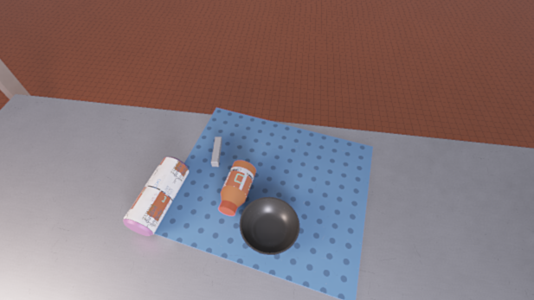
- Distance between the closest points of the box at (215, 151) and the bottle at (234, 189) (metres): 0.03
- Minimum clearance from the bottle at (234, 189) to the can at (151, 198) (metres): 0.07
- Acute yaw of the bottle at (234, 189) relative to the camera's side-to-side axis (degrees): 73
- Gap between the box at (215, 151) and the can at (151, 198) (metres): 0.05
